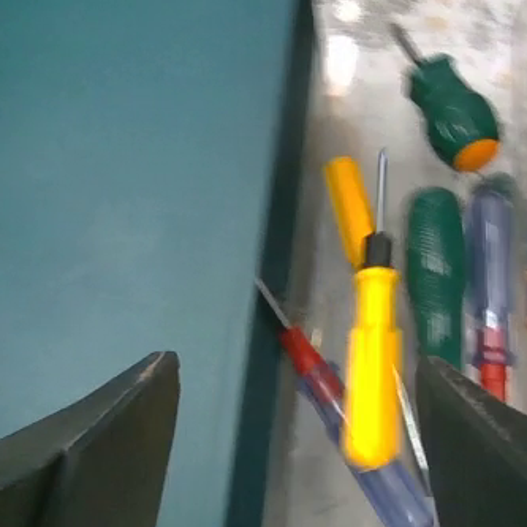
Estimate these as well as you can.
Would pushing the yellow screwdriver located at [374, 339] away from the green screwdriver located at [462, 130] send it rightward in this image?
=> no
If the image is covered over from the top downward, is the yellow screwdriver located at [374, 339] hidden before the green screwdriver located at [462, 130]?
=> no
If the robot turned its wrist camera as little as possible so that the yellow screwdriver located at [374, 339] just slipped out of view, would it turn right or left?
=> left
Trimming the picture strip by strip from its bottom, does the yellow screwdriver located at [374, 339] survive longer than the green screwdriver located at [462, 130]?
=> no
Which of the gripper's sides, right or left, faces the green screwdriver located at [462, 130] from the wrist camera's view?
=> right
